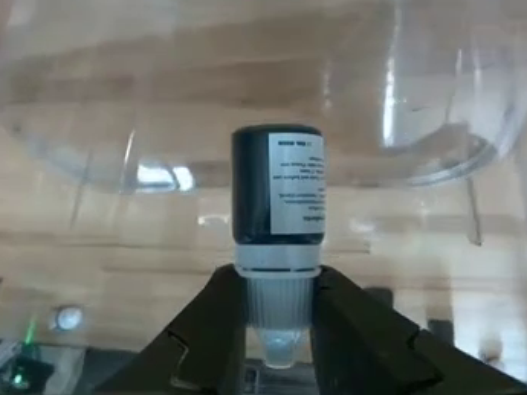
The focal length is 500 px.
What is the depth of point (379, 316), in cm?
7.9
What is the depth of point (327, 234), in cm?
20.9
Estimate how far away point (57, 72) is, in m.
0.128
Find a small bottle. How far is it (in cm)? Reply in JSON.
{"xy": [277, 150], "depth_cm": 9.5}
